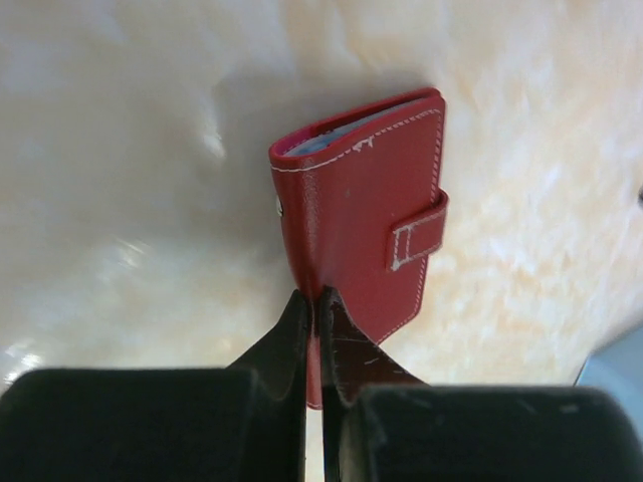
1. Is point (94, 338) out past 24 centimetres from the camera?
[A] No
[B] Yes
A
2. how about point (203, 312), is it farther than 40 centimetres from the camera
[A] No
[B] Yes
A
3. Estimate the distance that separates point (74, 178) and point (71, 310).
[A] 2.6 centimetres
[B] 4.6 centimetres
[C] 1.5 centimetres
B
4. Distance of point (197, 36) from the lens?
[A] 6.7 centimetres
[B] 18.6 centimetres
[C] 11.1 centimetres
C
